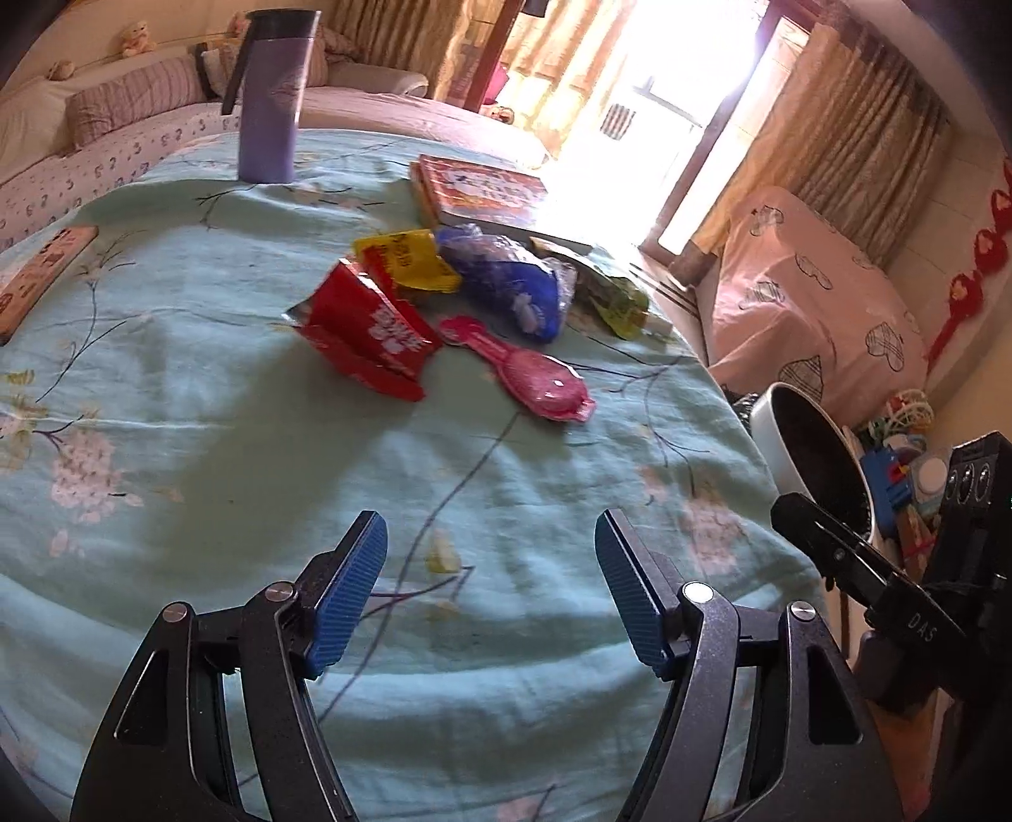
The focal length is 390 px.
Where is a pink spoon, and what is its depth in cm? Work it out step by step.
Position in the image: (539, 380)
Endpoints: (438, 326), (592, 412)
Size in pixels = √((592 − 438)² + (412 − 326)²) = 176 px
True size ≈ 10.6 cm
Depth = focal length × true size / size in pixels = 390 × 10.6 / 176 = 23.5 cm
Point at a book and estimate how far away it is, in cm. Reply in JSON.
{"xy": [507, 203], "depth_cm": 34.8}
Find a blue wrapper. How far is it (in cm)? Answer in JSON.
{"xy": [504, 278], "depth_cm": 23.9}
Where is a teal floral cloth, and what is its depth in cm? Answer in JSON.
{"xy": [184, 452], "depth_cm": 13.9}
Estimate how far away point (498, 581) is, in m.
0.153
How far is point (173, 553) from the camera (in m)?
0.112
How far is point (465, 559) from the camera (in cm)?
15.5
